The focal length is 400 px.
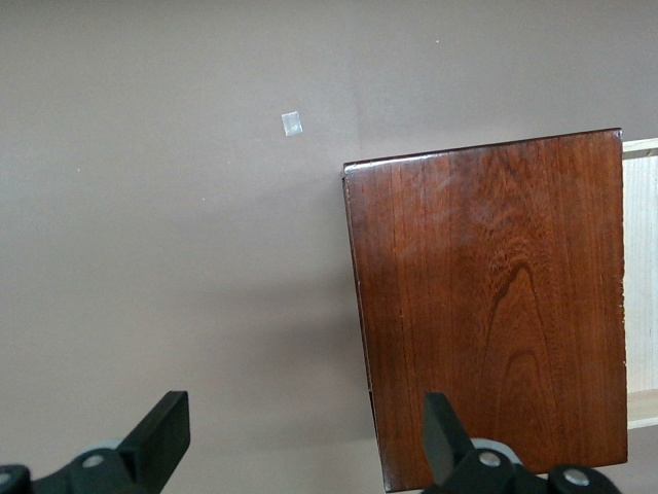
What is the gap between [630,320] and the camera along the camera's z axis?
492 millimetres

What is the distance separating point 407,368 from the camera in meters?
0.393

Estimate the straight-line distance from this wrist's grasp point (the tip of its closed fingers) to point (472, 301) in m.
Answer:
0.263

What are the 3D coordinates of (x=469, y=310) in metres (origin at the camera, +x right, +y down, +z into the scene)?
(0.133, 0.057, 0.384)

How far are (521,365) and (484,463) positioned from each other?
0.333 m

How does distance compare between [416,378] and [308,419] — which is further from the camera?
[308,419]

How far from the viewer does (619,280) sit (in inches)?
15.01

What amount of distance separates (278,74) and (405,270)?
342 mm

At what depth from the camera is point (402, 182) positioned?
1.197 feet

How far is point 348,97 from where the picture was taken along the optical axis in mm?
551

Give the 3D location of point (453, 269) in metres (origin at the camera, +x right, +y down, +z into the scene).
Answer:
(0.115, 0.017, 0.378)

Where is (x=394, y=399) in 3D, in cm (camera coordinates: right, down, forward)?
(6.2, 14.8, 39.8)

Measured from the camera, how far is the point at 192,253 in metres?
0.584

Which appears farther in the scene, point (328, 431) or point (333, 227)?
point (328, 431)

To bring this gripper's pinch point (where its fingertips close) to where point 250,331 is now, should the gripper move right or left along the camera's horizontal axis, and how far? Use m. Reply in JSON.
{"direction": "left", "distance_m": 0.113}

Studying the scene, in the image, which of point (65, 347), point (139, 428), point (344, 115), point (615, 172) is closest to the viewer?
point (139, 428)

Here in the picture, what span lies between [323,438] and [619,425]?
1.308ft

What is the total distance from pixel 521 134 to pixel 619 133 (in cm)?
20.7

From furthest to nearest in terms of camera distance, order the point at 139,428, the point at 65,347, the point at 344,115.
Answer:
the point at 65,347, the point at 344,115, the point at 139,428

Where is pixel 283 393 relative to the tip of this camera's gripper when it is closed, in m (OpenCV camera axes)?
(-0.066, 0.158, 0.453)

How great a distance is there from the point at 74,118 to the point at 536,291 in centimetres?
62.5

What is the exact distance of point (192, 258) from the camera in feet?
1.919

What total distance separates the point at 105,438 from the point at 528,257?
26.20 inches

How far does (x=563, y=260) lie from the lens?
378 millimetres

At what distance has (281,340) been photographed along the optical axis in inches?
23.78

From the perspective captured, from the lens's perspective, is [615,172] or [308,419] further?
[308,419]

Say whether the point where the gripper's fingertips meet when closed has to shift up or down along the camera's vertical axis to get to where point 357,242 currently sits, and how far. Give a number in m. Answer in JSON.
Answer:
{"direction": "up", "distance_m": 0.071}
